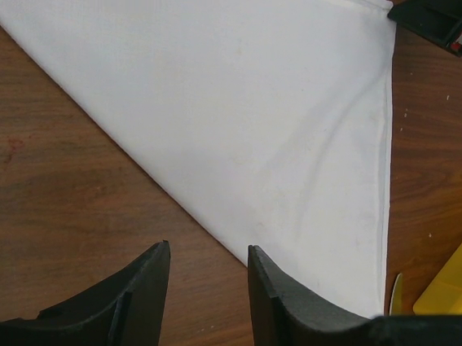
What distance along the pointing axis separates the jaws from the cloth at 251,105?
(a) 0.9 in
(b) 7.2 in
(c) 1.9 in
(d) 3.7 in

b

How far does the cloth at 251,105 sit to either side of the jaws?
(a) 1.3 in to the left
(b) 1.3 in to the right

b

